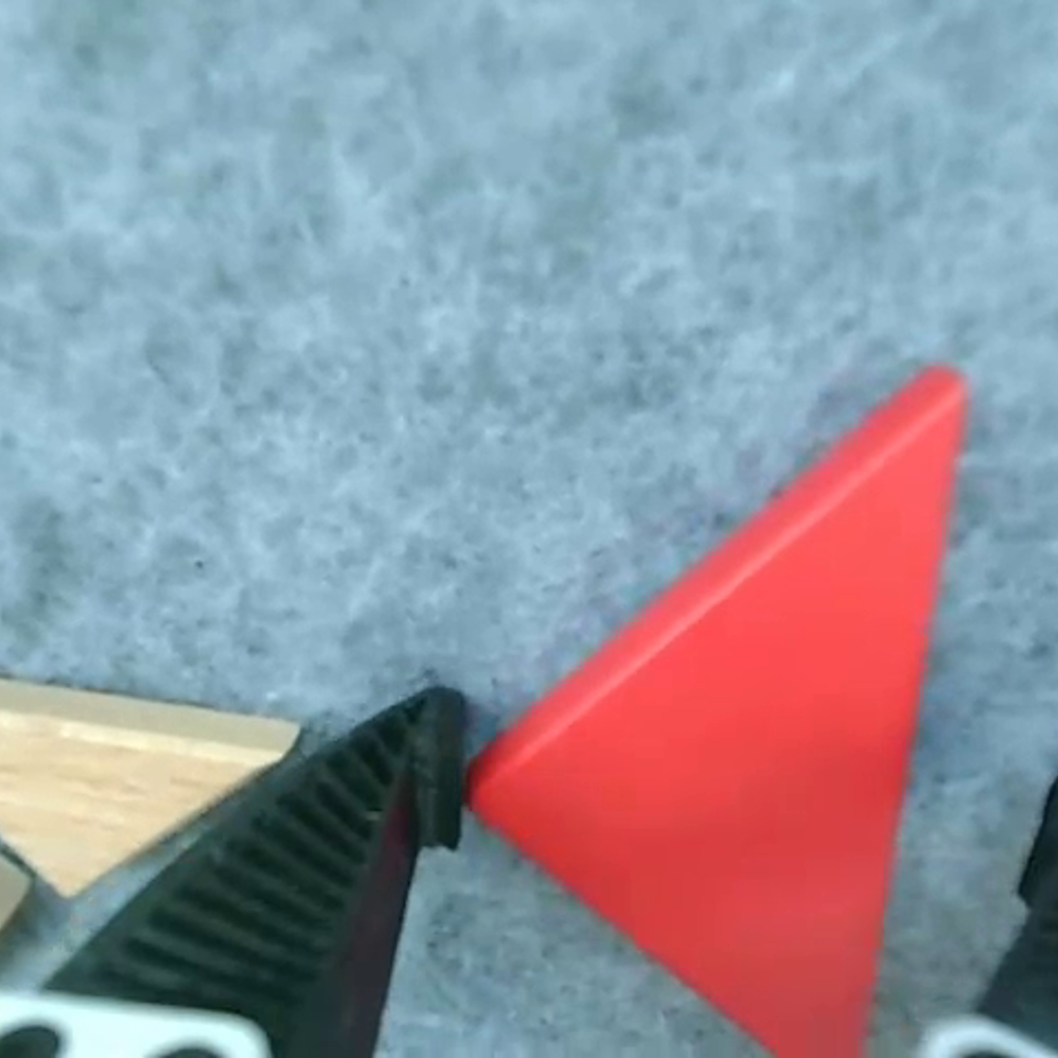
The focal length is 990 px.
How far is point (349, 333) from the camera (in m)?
0.101
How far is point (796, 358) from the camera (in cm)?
9.9
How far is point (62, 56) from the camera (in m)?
0.093
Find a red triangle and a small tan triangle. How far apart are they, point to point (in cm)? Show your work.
Red triangle: pixel (708, 781), depth ~ 10.7 cm
Small tan triangle: pixel (82, 776), depth ~ 11.1 cm
Difference in the image plane ~ 6.9 cm
Depth difference = 11.1 - 10.7 = 0.4 cm
Distance = sqrt(difference in the image plane**2 + depth difference**2) = sqrt(6.9**2 + 0.4**2) = 6.9 cm
